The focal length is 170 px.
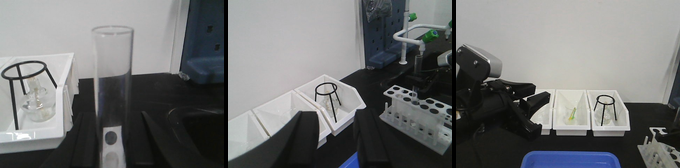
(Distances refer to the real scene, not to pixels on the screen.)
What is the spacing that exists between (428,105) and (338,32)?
1.639 feet

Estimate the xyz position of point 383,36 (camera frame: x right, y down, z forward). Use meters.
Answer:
(0.273, -0.234, 1.015)

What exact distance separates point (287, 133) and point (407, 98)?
21.77 inches

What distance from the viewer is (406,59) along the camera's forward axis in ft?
3.40

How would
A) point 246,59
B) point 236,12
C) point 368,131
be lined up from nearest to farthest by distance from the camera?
point 368,131, point 236,12, point 246,59

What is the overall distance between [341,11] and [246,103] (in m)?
0.56

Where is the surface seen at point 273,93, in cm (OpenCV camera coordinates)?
(-25.5, 6.8, 70.2)

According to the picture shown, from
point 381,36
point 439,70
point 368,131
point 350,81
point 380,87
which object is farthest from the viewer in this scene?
point 381,36

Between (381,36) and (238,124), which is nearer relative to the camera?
(238,124)

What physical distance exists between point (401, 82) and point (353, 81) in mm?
255

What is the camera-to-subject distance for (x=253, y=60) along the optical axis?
61.7 centimetres

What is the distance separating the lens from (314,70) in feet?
2.63

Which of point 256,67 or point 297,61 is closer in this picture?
point 256,67

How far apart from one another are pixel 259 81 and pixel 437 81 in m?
0.58

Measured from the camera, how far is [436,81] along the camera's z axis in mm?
437

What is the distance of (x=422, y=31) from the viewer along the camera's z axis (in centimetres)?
139.1

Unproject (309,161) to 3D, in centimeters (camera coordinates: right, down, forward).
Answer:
(-1.3, 4.1, 8.3)

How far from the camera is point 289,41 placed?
682 mm

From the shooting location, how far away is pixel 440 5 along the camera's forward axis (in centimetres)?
134.9

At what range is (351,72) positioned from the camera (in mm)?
974

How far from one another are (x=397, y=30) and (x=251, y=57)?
0.86m

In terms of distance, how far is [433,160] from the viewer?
0.48 meters

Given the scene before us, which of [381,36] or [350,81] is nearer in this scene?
[350,81]
